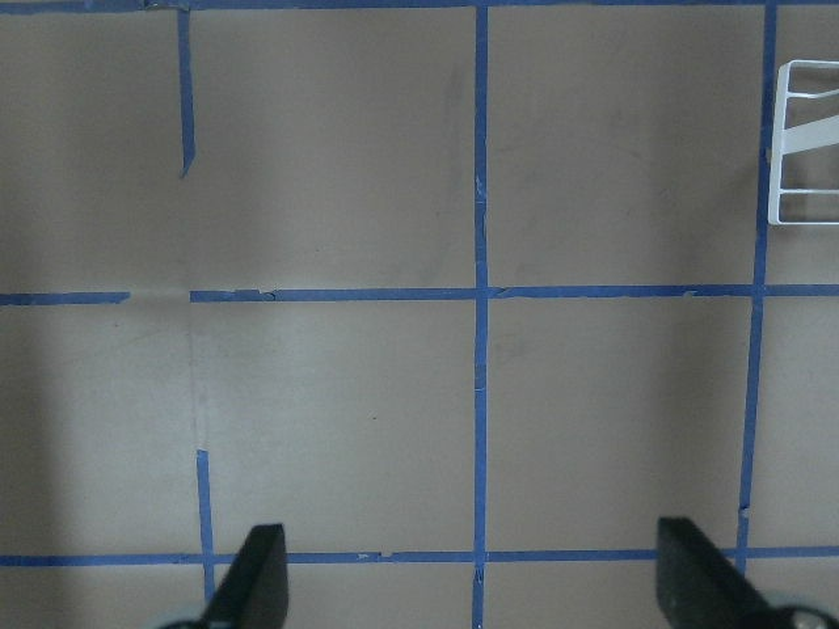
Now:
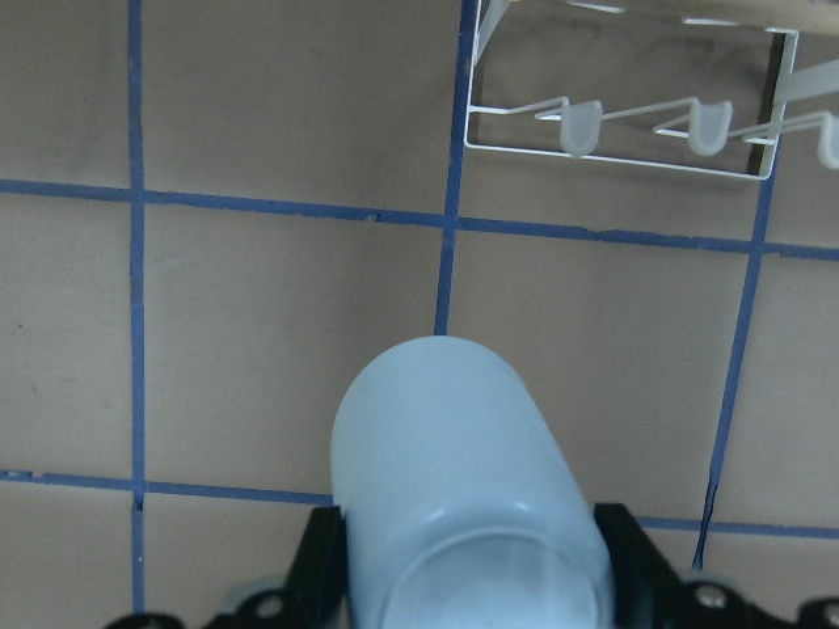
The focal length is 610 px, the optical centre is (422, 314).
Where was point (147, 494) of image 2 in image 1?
[488, 564]
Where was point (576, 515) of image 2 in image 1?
out of view
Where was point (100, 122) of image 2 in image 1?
[449, 233]
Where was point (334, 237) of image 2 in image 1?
[657, 314]
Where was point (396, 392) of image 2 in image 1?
out of view
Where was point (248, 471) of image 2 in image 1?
[581, 533]
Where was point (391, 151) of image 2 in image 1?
[705, 234]
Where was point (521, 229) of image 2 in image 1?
[821, 291]
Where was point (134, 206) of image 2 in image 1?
[479, 302]
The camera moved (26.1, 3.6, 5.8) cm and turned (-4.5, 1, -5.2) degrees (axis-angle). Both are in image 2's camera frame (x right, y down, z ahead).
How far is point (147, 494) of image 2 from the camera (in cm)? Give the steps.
Same point in image 1: (488, 564)
Lens distortion: small
With the camera's turn undone = (488, 564) rotated by (4.5, -1, 5.2) degrees = (455, 514)
Shift in x = 455 − 147 = 308 px
Pixels from centre = 455 − 422 = 33 px
Depth = (focal length × move right − pixels from centre × move ahead) ÷ shift = (610 × 26.1 − 33 × 5.8) ÷ 308 = (15921 − 191.4) ÷ 308 = 15729.6 ÷ 308 = 51.1 cm
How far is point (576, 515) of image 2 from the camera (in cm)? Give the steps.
Same point in image 1: out of view, so can't triangulate
Depth ≈ 12.5 cm
